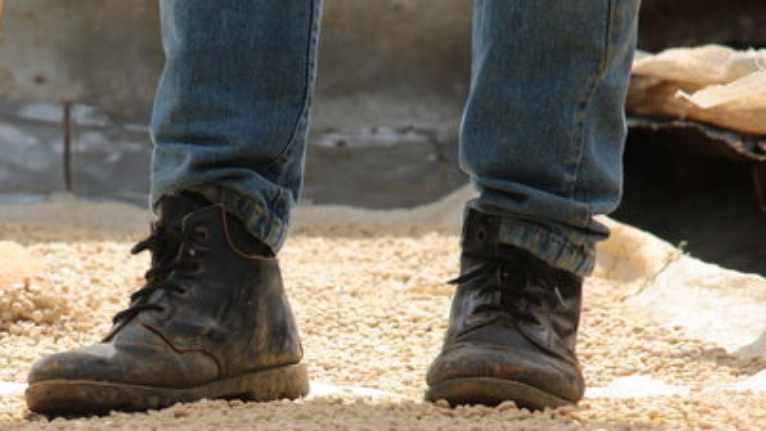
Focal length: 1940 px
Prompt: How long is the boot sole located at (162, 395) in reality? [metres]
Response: 0.28

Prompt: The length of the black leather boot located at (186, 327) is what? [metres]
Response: 0.28

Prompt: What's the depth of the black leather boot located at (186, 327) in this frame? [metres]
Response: 1.94

